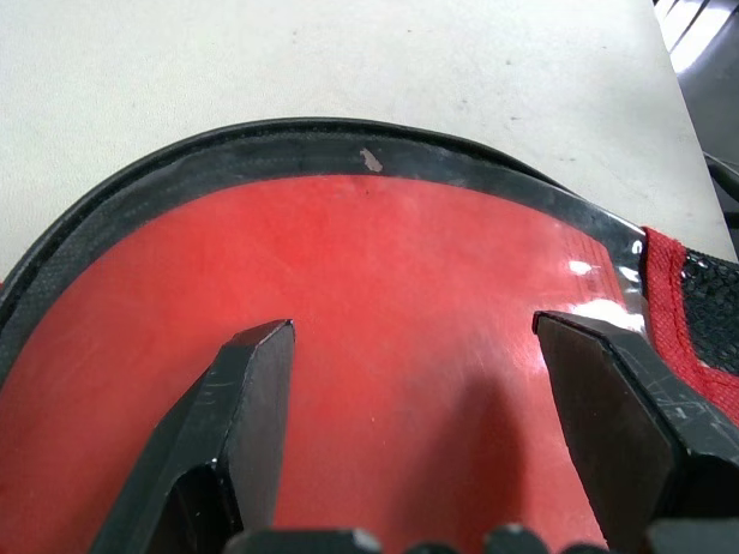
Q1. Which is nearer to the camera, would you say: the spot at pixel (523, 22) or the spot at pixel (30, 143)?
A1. the spot at pixel (30, 143)

